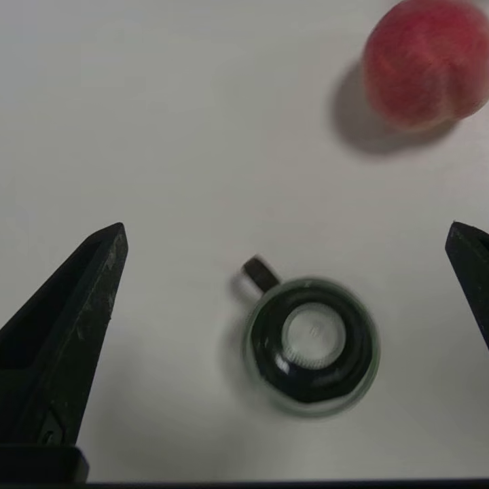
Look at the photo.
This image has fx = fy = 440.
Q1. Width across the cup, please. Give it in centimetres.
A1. 7.3

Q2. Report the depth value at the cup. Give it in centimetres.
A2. 24.2

